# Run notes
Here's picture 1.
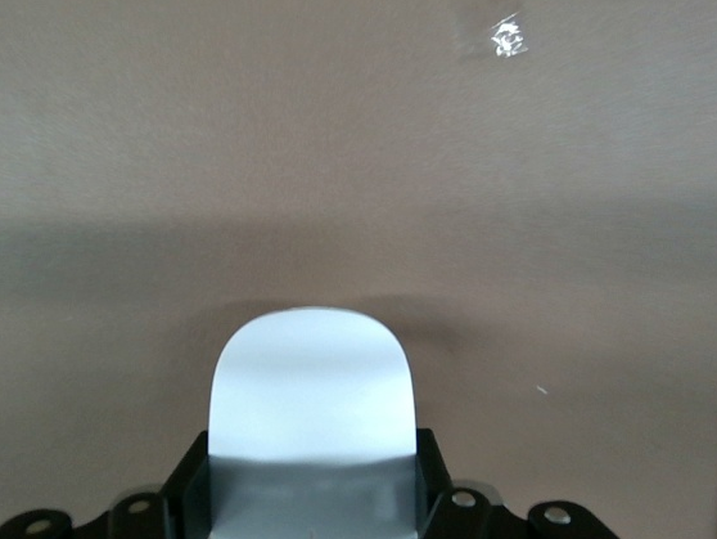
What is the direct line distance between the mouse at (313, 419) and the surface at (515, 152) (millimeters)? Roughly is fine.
Around 111 millimeters.
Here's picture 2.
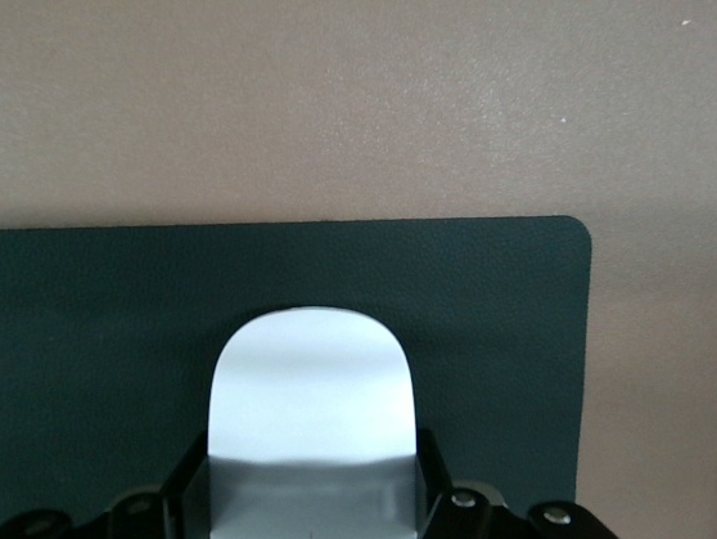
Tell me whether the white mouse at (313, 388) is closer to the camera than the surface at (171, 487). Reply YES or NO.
NO.
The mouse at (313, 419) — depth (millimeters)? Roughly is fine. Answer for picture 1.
The camera is 147 millimeters from the mouse at (313, 419).
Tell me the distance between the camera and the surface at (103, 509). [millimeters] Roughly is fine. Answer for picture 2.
The depth is 161 millimeters.
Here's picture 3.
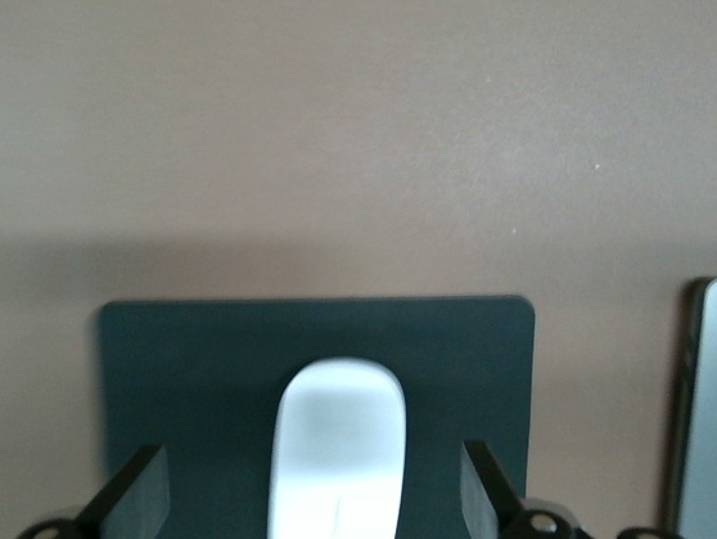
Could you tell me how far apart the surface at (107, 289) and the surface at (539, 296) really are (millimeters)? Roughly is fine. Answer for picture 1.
It comes to 156 millimeters.
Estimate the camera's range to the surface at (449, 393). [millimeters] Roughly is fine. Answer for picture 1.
The camera is 187 millimeters from the surface at (449, 393).
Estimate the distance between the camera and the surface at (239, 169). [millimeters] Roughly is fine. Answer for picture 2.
Depth: 145 millimeters.
